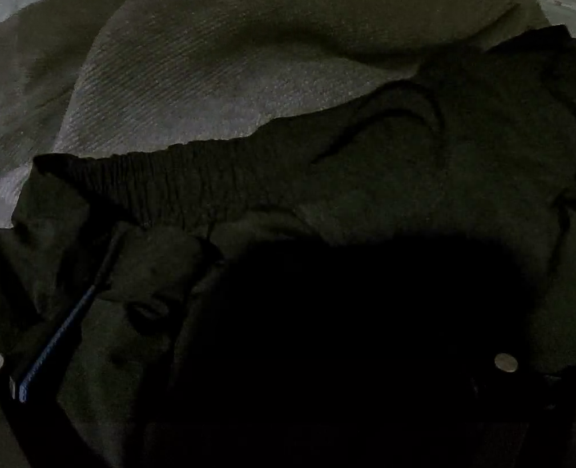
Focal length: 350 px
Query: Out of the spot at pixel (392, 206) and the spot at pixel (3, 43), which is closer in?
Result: spot at pixel (392, 206)
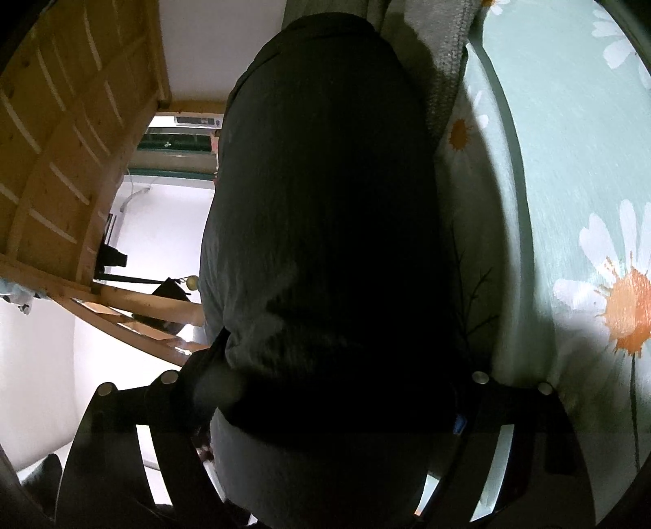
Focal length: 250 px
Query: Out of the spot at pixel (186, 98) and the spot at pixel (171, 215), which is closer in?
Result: spot at pixel (186, 98)
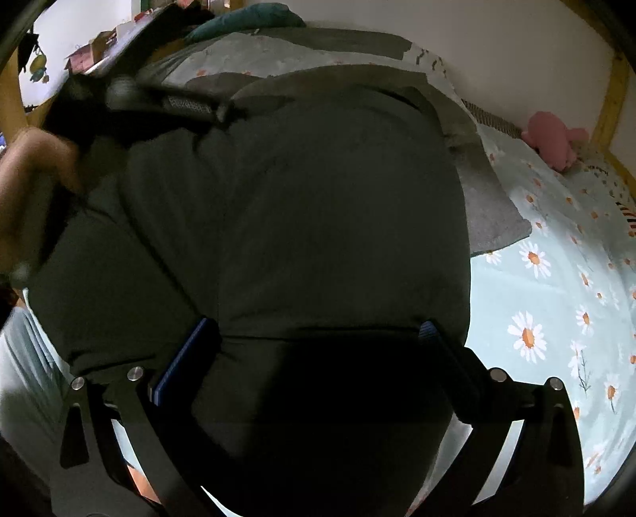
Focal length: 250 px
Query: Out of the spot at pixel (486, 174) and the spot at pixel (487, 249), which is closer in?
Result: spot at pixel (487, 249)
